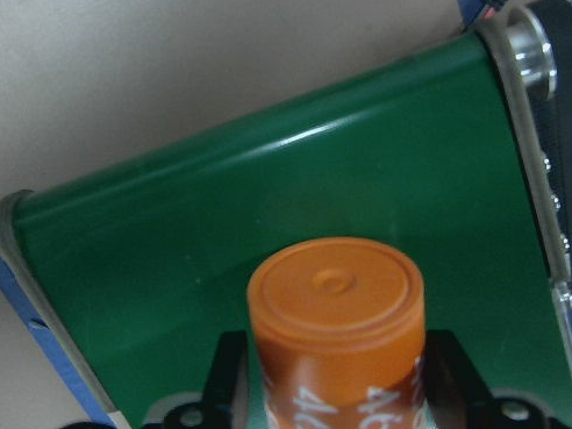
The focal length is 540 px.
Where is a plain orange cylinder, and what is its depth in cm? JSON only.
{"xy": [334, 304], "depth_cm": 13.6}
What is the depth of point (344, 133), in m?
0.15
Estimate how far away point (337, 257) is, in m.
0.15
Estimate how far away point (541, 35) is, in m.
0.14
